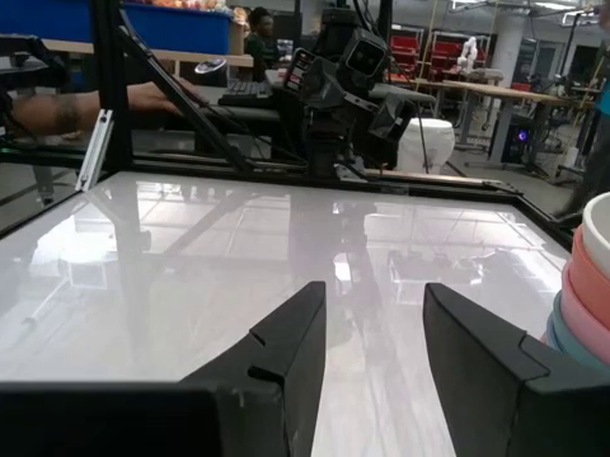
How far off is pixel (112,278) from whoever took this picture (metres)? Answer: approximately 0.441 m
How far off is pixel (221,373) from whoever took this picture (metres)? Answer: approximately 0.062 m
How far off is pixel (364,188) from whoever took this picture (metres)? Answer: approximately 0.811 m
